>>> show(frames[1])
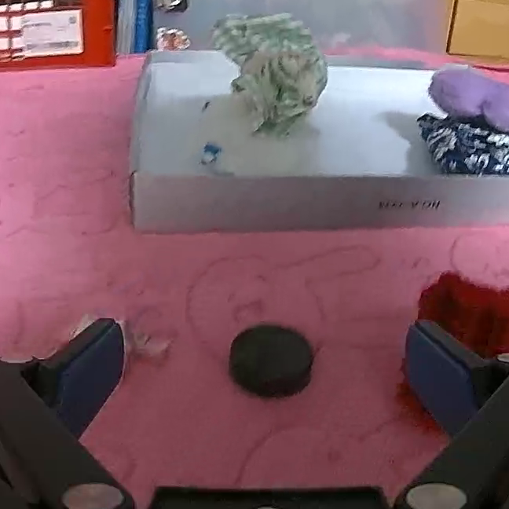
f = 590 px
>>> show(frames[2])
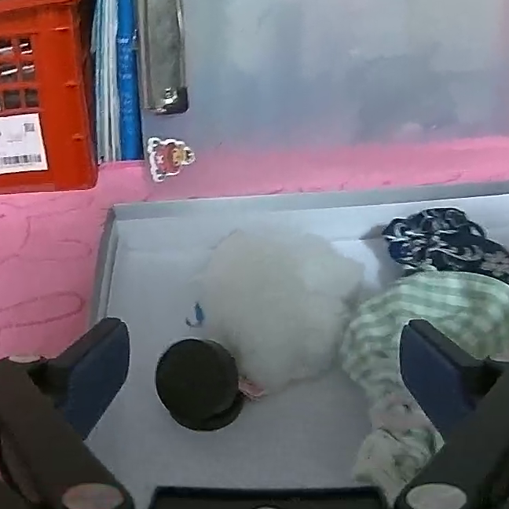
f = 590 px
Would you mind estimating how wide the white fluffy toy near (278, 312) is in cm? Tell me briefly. About 7.1 cm.
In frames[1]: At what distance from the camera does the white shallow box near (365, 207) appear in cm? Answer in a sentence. It's about 31.6 cm away.
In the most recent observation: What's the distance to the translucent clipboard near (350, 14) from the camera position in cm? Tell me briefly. About 39.8 cm from the camera.
